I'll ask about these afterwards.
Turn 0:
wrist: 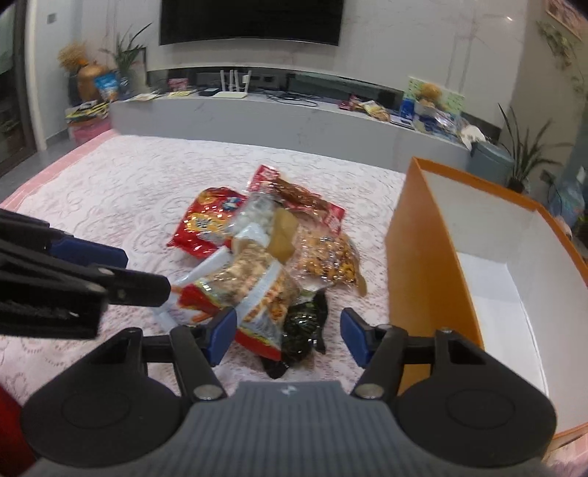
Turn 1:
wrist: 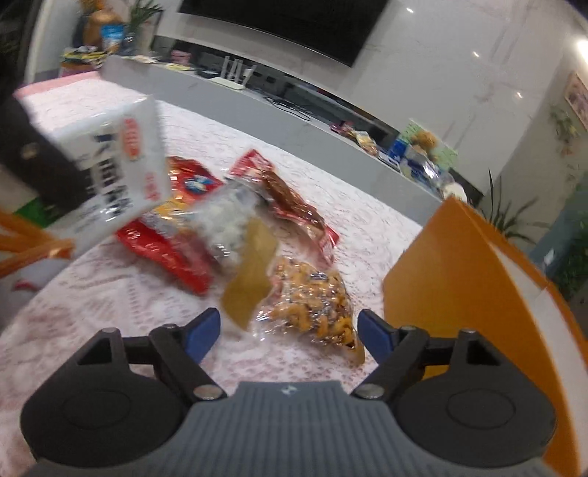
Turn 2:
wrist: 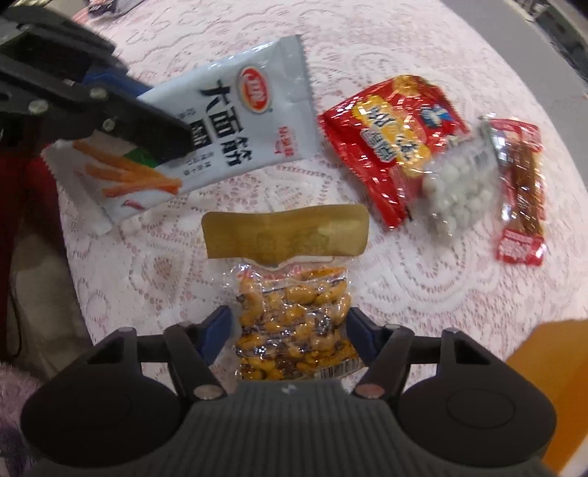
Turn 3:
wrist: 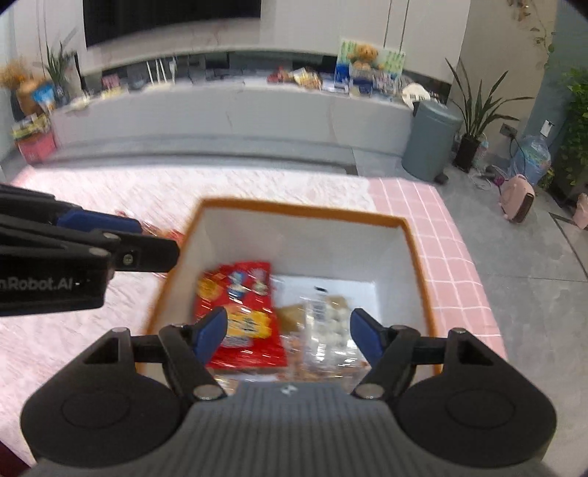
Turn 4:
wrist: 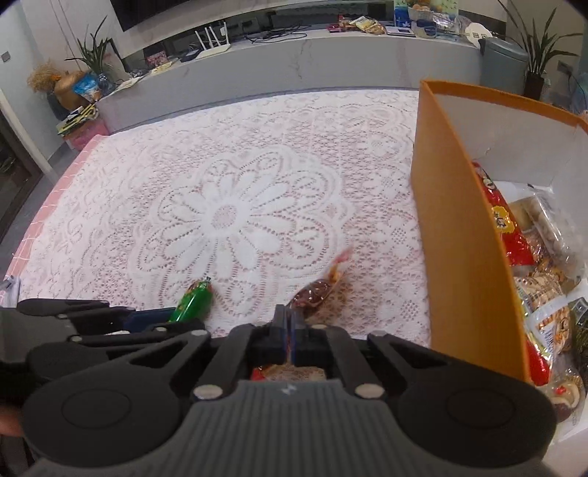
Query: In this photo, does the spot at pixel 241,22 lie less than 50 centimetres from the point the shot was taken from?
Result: Nope.
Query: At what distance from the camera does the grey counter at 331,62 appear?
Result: 117.1 centimetres.
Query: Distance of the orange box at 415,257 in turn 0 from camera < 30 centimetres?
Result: Yep.
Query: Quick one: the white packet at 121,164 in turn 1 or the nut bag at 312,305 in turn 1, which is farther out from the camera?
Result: The nut bag.
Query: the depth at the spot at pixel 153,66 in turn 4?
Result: 147.2 centimetres.
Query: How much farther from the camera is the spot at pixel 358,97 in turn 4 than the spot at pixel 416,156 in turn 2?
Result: 23.6 centimetres.
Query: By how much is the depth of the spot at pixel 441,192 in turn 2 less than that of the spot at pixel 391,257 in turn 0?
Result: 15.3 centimetres.
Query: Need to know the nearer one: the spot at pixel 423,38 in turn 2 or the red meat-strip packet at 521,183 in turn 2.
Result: The red meat-strip packet at 521,183 in turn 2.
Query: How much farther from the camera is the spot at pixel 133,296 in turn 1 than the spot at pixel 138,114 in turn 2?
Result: 4.7 centimetres.
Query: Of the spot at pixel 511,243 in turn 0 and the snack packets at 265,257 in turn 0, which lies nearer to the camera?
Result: The snack packets at 265,257 in turn 0.
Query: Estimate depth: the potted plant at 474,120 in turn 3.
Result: 122.0 centimetres.
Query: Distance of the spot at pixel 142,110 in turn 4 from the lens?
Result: 152.5 centimetres.
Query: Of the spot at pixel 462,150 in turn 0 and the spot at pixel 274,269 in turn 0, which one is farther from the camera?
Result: The spot at pixel 462,150 in turn 0.
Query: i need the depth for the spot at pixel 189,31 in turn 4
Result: 125.0 centimetres.
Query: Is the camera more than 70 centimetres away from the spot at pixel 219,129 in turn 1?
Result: Nope.
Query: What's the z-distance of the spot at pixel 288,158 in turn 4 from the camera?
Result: 32.1 centimetres.
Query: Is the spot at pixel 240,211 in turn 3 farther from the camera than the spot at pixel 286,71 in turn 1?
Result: Nope.
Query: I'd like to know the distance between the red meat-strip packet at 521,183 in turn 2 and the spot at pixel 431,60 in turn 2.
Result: 14.0 centimetres.
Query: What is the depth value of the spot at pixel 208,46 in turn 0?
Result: 142.3 centimetres.
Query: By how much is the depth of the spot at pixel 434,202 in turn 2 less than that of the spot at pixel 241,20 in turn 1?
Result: 104.0 centimetres.
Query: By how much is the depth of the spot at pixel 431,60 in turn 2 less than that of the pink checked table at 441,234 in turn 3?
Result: 21.8 centimetres.
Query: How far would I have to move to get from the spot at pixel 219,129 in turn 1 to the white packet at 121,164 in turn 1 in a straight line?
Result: 33.2 centimetres.
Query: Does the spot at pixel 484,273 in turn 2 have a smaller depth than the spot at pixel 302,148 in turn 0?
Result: Yep.
